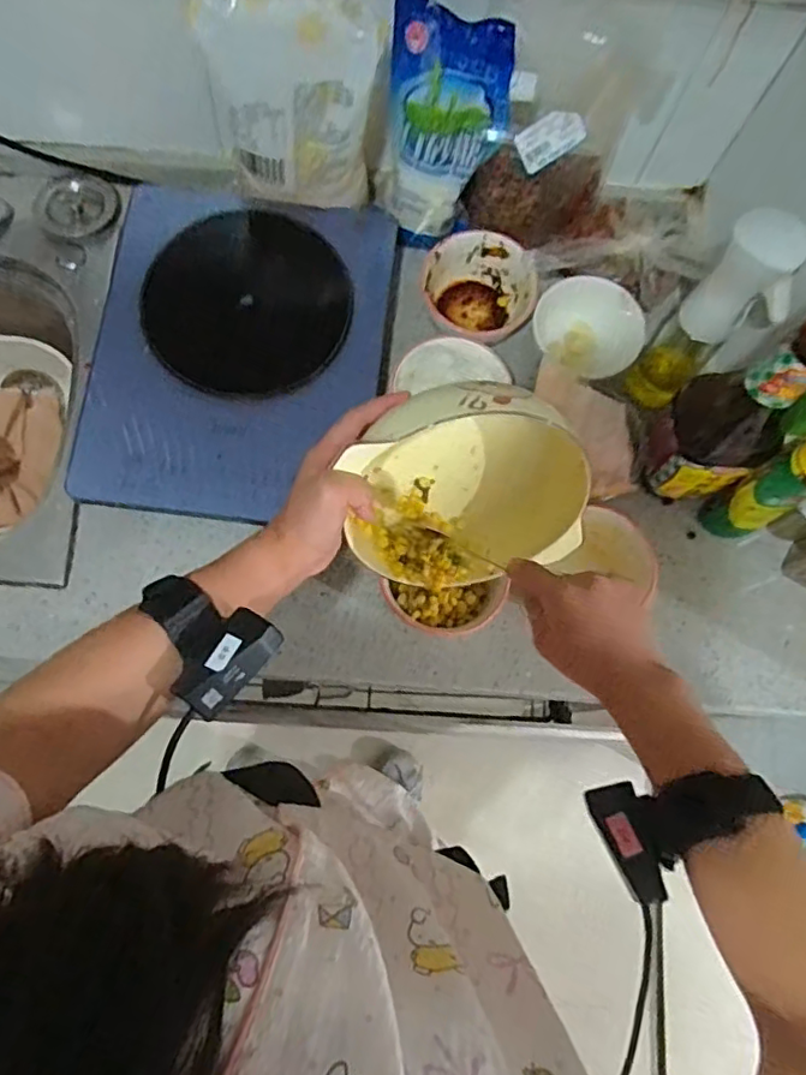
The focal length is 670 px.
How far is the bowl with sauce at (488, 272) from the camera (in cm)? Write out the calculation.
Endpoints: (422, 287), (539, 287)
True size ≈ 12.3 cm
Size in pixels = 539 - 422 = 117 px
Depth = focal length × true size / size in pixels = 670 × 12.3 / 117 = 70.4 cm
